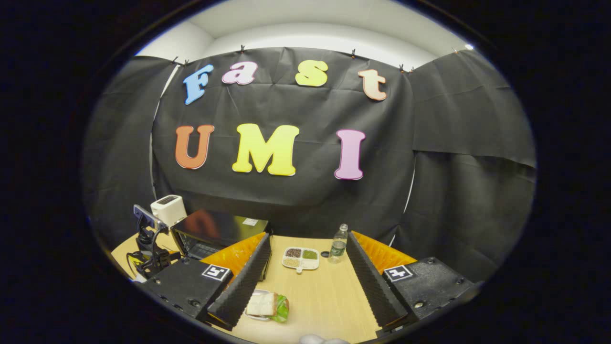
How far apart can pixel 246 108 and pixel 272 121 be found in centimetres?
18.7

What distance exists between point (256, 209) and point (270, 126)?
1.681 feet

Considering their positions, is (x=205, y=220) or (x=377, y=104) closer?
(x=205, y=220)

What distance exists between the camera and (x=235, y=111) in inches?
28.93

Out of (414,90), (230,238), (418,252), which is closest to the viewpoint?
(230,238)

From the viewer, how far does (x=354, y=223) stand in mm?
824

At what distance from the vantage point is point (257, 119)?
0.753 m

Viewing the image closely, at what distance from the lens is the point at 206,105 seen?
2.284 feet

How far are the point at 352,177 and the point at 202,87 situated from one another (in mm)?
1168

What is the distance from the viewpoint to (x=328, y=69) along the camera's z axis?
0.747 metres

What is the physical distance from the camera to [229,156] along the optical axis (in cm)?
74.6

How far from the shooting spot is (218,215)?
0.562 metres

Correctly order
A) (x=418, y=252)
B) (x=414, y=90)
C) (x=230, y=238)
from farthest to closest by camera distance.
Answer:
(x=414, y=90), (x=418, y=252), (x=230, y=238)

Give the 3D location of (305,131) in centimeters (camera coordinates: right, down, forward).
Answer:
(-0.5, -26.3, 77.7)

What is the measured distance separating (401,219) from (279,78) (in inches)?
49.36

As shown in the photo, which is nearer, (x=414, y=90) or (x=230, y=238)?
(x=230, y=238)

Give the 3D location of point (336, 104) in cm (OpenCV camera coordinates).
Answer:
(16.9, -44.9, 76.6)

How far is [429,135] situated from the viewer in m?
0.624

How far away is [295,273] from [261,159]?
632 millimetres

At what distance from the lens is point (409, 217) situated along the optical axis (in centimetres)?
74.0

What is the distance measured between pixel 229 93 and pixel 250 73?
20.8 cm

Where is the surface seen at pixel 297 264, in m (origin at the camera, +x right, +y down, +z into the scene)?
(-0.039, 0.414, 0.525)

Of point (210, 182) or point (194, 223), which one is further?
point (210, 182)
